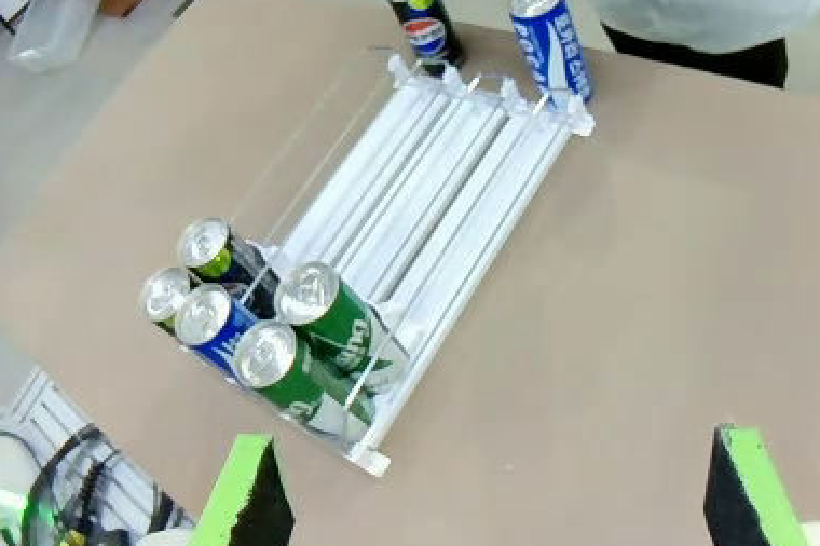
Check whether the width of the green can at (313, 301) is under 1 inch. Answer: No.
